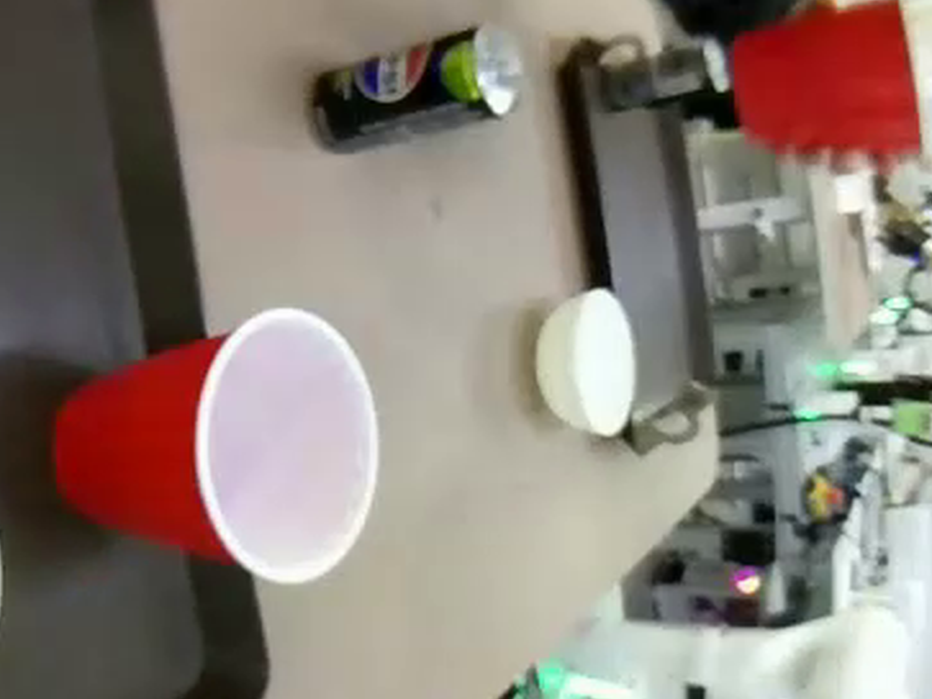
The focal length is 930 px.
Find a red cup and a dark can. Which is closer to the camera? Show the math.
Red cup: pixel (268, 394), depth: about 37.9 cm
Dark can: pixel (460, 78), depth: about 44.9 cm
Comparison: 37.9 < 44.9
Closer to the camera: red cup
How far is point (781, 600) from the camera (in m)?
2.797
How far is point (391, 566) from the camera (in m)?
0.566
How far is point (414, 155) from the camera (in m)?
0.600
